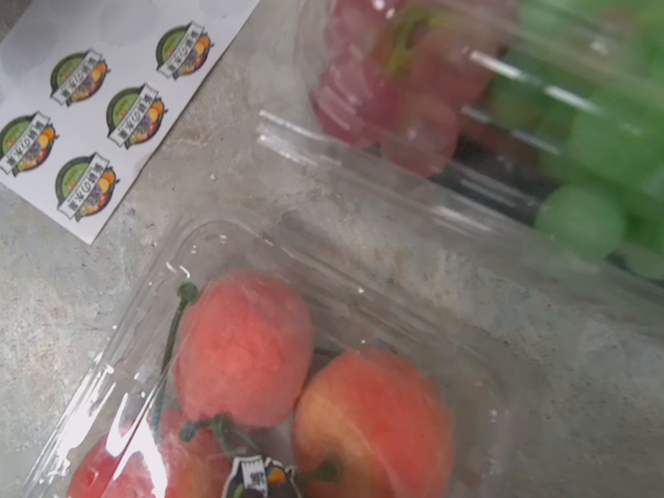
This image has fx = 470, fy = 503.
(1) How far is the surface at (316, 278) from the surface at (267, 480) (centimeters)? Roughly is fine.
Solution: roughly 8 cm
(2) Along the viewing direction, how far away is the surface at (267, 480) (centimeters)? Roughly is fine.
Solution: Close to 9 cm.
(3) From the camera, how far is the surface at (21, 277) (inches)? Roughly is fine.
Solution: It's 6 in away.
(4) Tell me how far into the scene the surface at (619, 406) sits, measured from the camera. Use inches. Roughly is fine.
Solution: Close to 6 in.
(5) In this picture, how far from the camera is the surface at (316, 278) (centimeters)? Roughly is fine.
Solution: Close to 16 cm.
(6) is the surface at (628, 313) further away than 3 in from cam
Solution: yes
